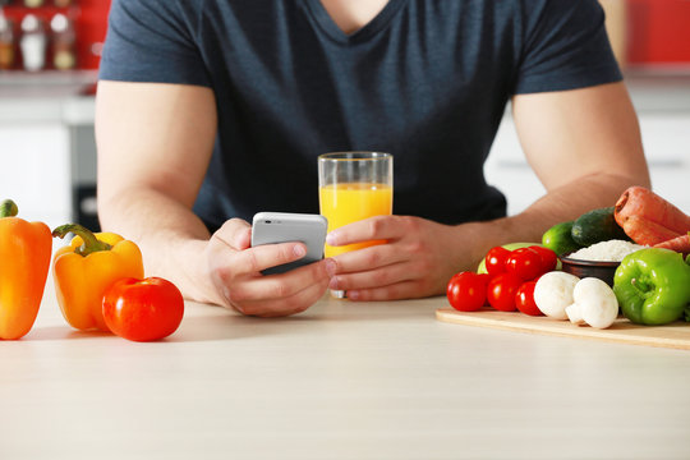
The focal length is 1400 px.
Input: Find the true width of the orange bell pepper at pixel 91,272. I need it in feet. Just the number.
Output: 0.3
Input: Teleop here, how wide is the white smartphone so I can set the jaws? I need it in feet. Just the number.
Output: 0.2
Input: How far away does the glass of orange juice at pixel 354,192 sit from the point where this was shot? I need it in feet. Just the number.
Output: 4.8
Input: Could you tell me whether the red tomato at pixel 143,308 would fit into a gap 0.52 ft wide?
Output: yes
Input: What is the real-world size of the glass of orange juice at pixel 354,192 at its longest? I need it in feet. Just the number.
Output: 0.5
Input: How much distance separates the camera from the dark bowl? I need it in feet. Just the number.
Output: 4.3
